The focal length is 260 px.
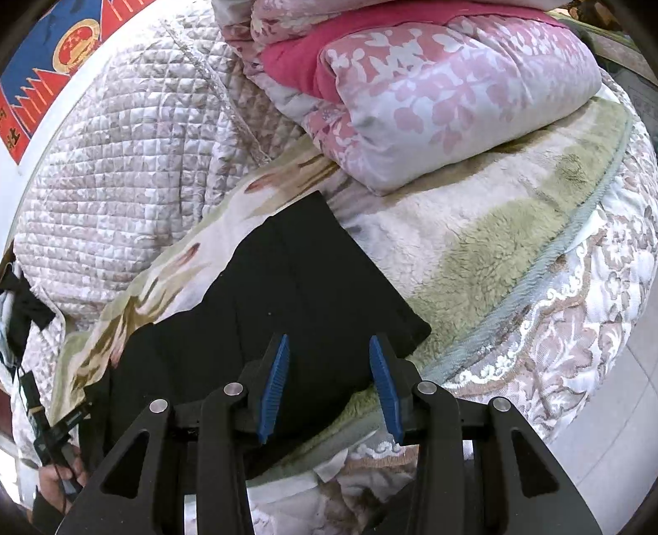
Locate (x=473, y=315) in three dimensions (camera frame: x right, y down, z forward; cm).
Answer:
(8.5, 2.7, 13.2)

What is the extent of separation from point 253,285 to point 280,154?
0.353 m

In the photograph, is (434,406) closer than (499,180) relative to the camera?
Yes

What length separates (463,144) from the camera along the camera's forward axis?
17.1cm

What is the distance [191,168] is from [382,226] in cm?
44.5

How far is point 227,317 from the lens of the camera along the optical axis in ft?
0.712

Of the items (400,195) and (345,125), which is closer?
(400,195)

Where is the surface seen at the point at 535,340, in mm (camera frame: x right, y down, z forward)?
(128, 44, 117)

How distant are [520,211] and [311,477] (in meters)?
0.237

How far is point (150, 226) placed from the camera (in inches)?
18.24

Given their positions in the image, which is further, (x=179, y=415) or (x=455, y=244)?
(x=455, y=244)

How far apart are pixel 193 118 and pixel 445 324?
54.9 cm

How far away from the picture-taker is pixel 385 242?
195 mm

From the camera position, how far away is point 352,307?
0.164 meters

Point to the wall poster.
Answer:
(58, 49)

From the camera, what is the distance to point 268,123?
0.460 metres

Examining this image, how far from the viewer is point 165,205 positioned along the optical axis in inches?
17.92

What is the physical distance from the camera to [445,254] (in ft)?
0.512
